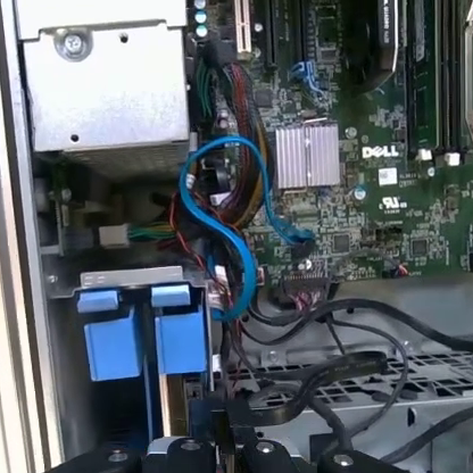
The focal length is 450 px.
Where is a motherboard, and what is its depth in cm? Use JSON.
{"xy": [432, 182], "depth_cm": 32.1}
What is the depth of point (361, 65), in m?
0.272
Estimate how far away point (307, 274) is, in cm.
32.6
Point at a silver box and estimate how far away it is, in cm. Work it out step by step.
Pixel: (108, 101)
Endpoints: (28, 90), (185, 86)
Span in pixels = sqrt((185 - 28)^2 + (90 - 86)^2) = 157 px
Actual span: about 6.1 cm
Distance = focal length * actual span / span in pixels = 450 * 6.1 / 157 = 17.5 cm
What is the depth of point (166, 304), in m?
0.189
